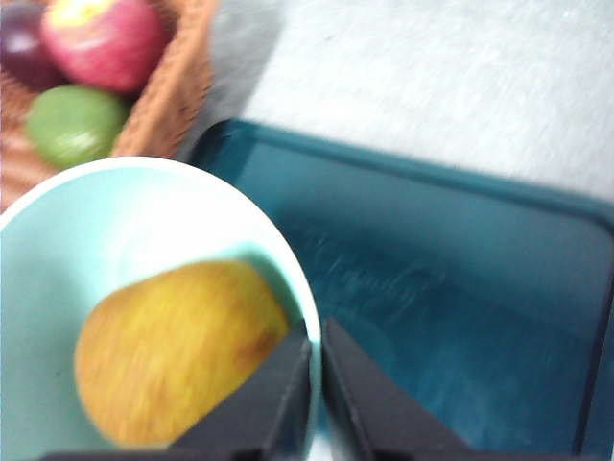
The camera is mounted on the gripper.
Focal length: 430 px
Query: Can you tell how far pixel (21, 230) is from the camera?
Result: Around 14.0 centimetres.
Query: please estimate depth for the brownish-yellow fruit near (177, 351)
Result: 12.4 centimetres.
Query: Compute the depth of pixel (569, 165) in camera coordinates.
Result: Looks like 23.8 centimetres.
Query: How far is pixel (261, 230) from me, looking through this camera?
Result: About 12.1 centimetres.
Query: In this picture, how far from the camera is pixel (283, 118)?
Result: Around 29.3 centimetres.
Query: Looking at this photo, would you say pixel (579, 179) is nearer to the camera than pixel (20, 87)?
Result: yes
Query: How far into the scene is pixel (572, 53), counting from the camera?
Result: I'd say 25.9 centimetres.
